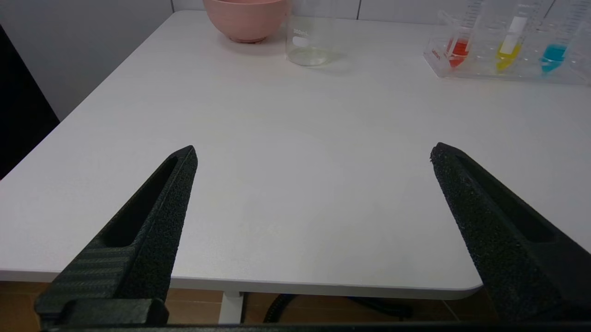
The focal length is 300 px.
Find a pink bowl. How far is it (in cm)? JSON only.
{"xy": [247, 20], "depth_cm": 47.9}
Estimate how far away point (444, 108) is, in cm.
39.4
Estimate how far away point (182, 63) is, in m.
0.446
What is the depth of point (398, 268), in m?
0.226
